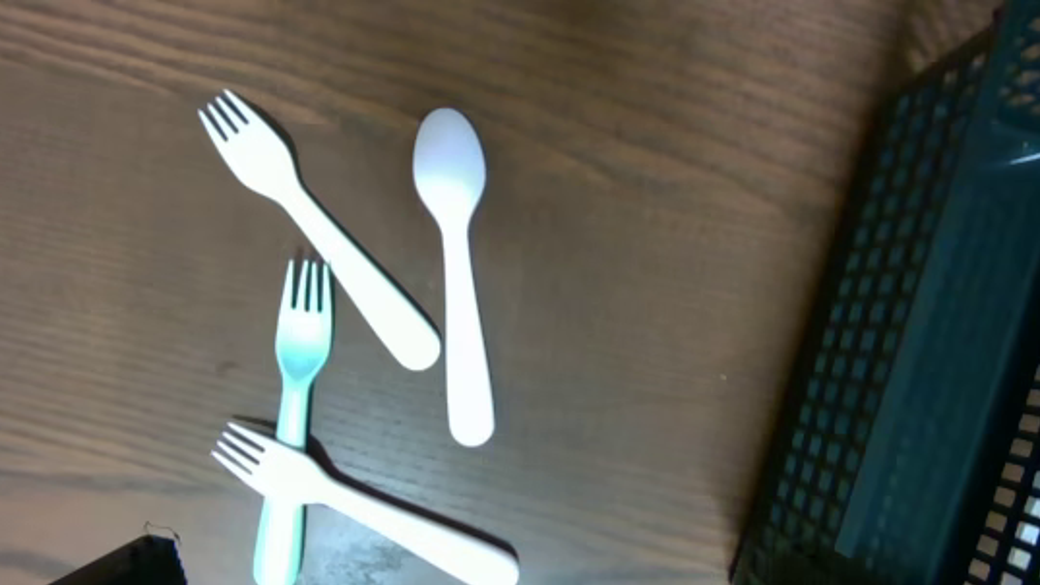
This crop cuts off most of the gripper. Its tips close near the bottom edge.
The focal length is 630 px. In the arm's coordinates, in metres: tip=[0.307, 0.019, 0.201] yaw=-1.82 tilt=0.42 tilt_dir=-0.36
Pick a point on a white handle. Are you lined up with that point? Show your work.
White handle: at (405, 330)
Where the gripper would land: (442, 401)
Offset right in the picture ≈ -0.018 m
Offset up in the picture ≈ 0.036 m
Picture right, in the arm's axes = (cos(yaw), sin(yaw)) = (cos(-1.82), sin(-1.82)) = (-0.247, -0.969)
Picture up, in the arm's axes = (-sin(yaw), cos(yaw)) = (0.969, -0.247)
Move = offset right * picture right + offset up * picture up = -0.018 * (-0.247, -0.969) + 0.036 * (0.969, -0.247) = (0.039, 0.009) m
New position = tip + move = (0.307, 0.019) + (0.039, 0.009) = (0.346, 0.028) m
Distance to move = sqrt(0.039^2 + 0.009^2) = 0.040 m
Lined up (within 0.02 m)? 0.040 >= 0.02, so no
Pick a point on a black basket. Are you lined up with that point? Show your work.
Black basket: at (920, 481)
Where the gripper would land: (442, 401)
Offset right in the picture ≈ 0.242 m
Offset up in the picture ≈ -0.038 m
Picture right, in the arm's axes = (cos(yaw), sin(yaw)) = (cos(-1.82), sin(-1.82)) = (-0.247, -0.969)
Picture up, in the arm's axes = (-sin(yaw), cos(yaw)) = (0.969, -0.247)
Move = offset right * picture right + offset up * picture up = 0.242 * (-0.247, -0.969) + (-0.038) * (0.969, -0.247) = (-0.097, -0.225) m
New position = tip + move = (0.307, 0.019) + (-0.097, -0.225) = (0.210, -0.206) m
Distance to move = sqrt((-0.097)^2 + (-0.225)^2) = 0.245 m
Lined up (within 0.02 m)? 0.245 >= 0.02, so no
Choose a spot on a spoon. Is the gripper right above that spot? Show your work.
Spoon: at (448, 163)
Where the gripper would land: (442, 401)
Offset right in the picture ≈ 0.001 m
Offset up in the picture ≈ 0.114 m
Picture right, in the arm's axes = (cos(yaw), sin(yaw)) = (cos(-1.82), sin(-1.82)) = (-0.247, -0.969)
Picture up, in the arm's axes = (-sin(yaw), cos(yaw)) = (0.969, -0.247)
Move = offset right * picture right + offset up * picture up = 0.001 * (-0.247, -0.969) + 0.114 * (0.969, -0.247) = (0.110, -0.029) m
New position = tip + move = (0.307, 0.019) + (0.110, -0.029) = (0.417, -0.010) m
Distance to move = sqrt(0.110^2 + (-0.029)^2) = 0.114 m
Lined up (within 0.02 m)? 0.114 >= 0.02, so no
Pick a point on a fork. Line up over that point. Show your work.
Fork: at (250, 144)
Where the gripper would land: (442, 401)
Offset right in the picture ≈ -0.090 m
Offset up in the picture ≈ 0.120 m
Picture right, in the arm's axes = (cos(yaw), sin(yaw)) = (cos(-1.82), sin(-1.82)) = (-0.247, -0.969)
Picture up, in the arm's axes = (-sin(yaw), cos(yaw)) = (0.969, -0.247)
Move = offset right * picture right + offset up * picture up = -0.090 * (-0.247, -0.969) + 0.120 * (0.969, -0.247) = (0.139, 0.058) m
New position = tip + move = (0.307, 0.019) + (0.139, 0.058) = (0.446, 0.077) m
Distance to move = sqrt(0.139^2 + 0.058^2) = 0.151 m
Lined up already (within 0.02 m)? 0.151 >= 0.02, so no
